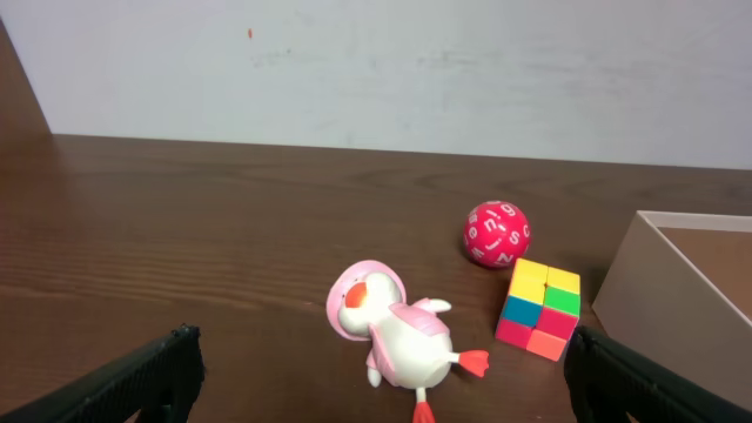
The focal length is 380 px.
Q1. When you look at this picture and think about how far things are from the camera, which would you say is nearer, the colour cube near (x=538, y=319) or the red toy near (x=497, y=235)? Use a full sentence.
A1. Between the colour cube near (x=538, y=319) and the red toy near (x=497, y=235), the one closer to the camera is the colour cube.

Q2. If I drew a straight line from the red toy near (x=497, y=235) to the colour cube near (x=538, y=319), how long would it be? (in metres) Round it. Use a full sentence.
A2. The straight-line distance between the red toy near (x=497, y=235) and the colour cube near (x=538, y=319) is 0.09 m.

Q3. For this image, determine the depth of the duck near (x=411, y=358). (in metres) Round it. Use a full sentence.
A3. Looking through the camera, the duck near (x=411, y=358) is about 0.24 m away.

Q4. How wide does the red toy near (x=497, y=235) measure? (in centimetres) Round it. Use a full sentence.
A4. The red toy near (x=497, y=235) is roughly 6 cm across.

